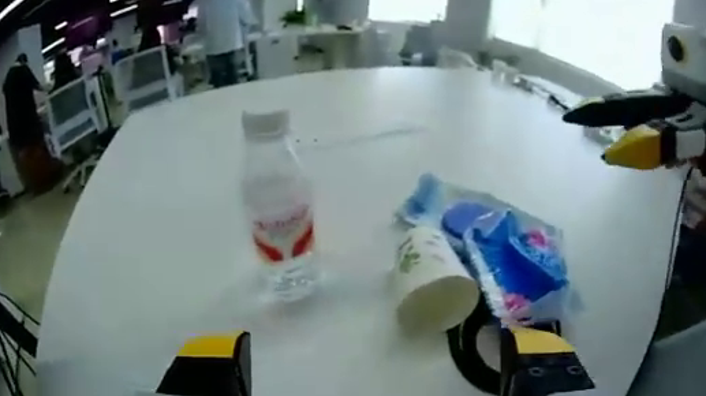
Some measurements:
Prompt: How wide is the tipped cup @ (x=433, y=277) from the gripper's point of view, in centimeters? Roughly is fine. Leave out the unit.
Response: 6

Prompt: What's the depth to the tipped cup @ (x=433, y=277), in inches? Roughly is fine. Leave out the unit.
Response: 8

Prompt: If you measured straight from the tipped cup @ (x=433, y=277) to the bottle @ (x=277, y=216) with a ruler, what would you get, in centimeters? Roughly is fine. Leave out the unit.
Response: 12

